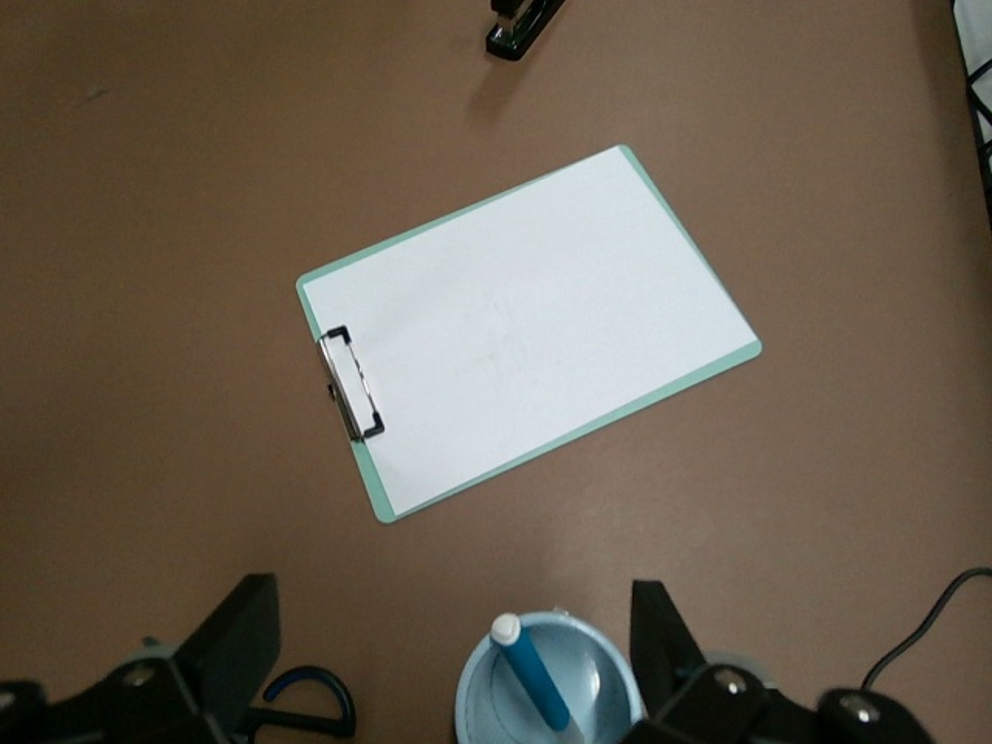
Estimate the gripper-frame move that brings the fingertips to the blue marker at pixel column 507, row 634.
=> right by 15 millimeters / down by 75 millimeters / forward by 108 millimeters
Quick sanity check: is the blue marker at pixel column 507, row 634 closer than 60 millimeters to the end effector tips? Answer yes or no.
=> no
